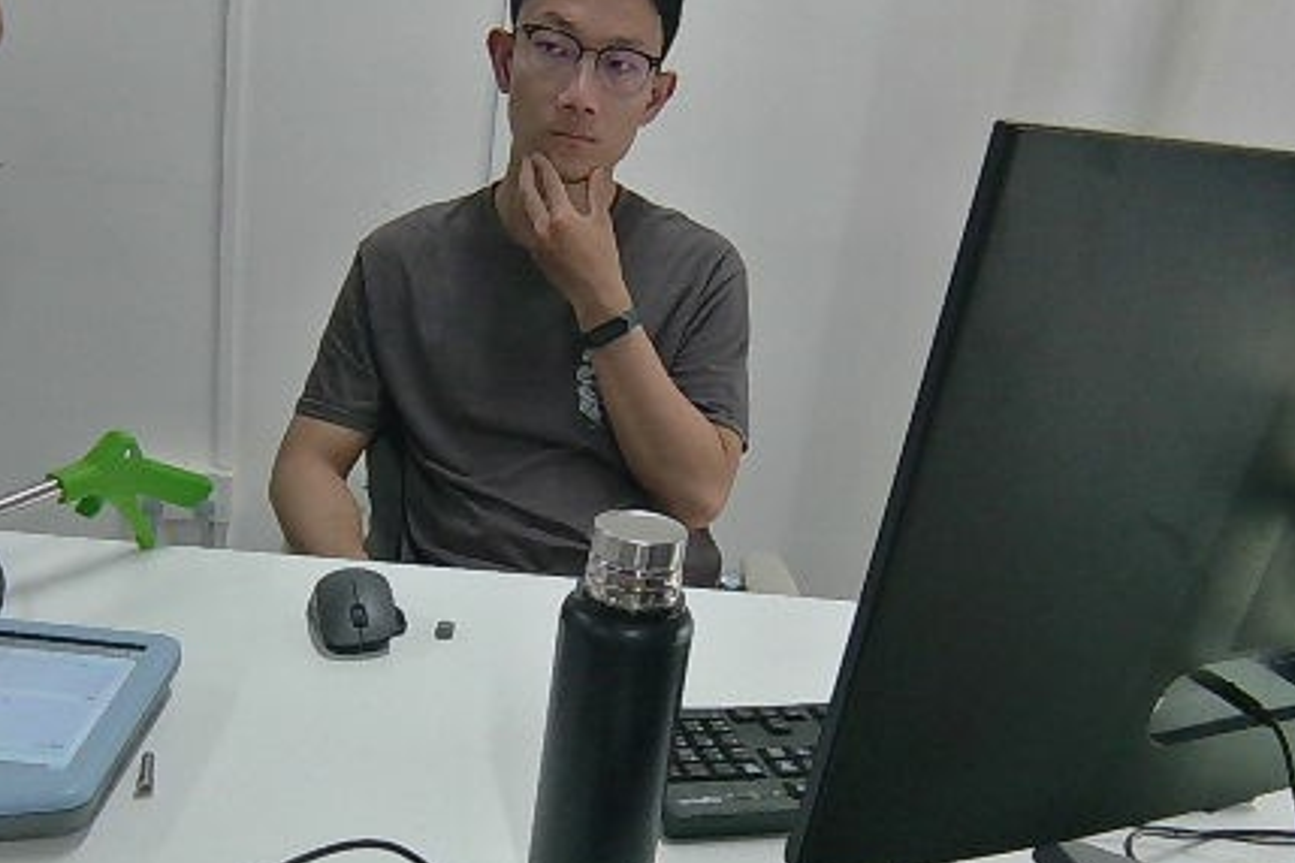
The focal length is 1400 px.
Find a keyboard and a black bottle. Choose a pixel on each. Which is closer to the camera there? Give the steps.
Keyboard: at (741, 758), depth: about 92.3 cm
Black bottle: at (626, 623), depth: about 70.5 cm
Depths: 70.5 < 92.3
Closer: black bottle
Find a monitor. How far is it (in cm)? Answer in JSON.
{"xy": [1224, 369], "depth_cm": 55.3}
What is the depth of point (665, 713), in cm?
73.0
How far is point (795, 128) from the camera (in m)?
2.271
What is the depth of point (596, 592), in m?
0.713
